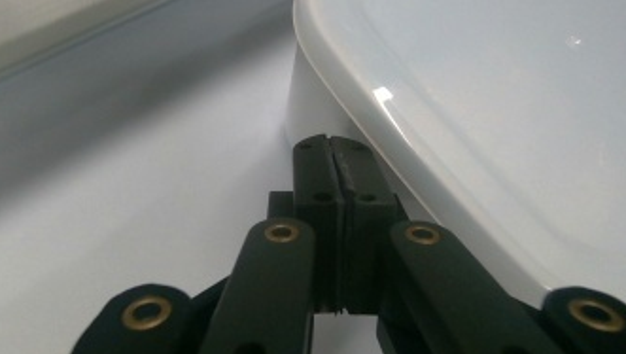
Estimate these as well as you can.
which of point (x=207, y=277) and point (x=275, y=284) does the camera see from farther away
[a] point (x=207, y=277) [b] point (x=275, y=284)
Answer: a
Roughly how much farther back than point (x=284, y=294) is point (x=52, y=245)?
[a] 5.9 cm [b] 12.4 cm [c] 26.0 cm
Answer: a
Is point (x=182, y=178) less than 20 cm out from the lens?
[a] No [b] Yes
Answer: b
